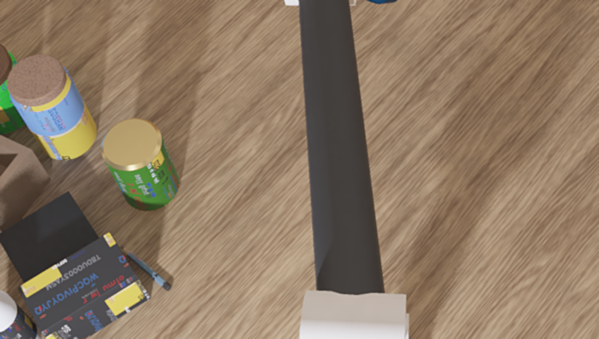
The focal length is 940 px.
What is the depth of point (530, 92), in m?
1.230
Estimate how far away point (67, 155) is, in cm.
123.1
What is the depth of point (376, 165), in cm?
119.6
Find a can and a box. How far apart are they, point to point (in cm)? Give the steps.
Can: at (140, 164), depth ~ 110.3 cm
Box: at (84, 292), depth ~ 106.6 cm
Offset across the image ~ 15.7 cm
Depth offset = 110.3 - 106.6 = 3.7 cm
Straight-line distance = sqrt(offset across the image**2 + depth offset**2) = sqrt(15.7**2 + 3.7**2) = 16.1 cm
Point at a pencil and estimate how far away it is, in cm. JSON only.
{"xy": [147, 270], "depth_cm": 114.3}
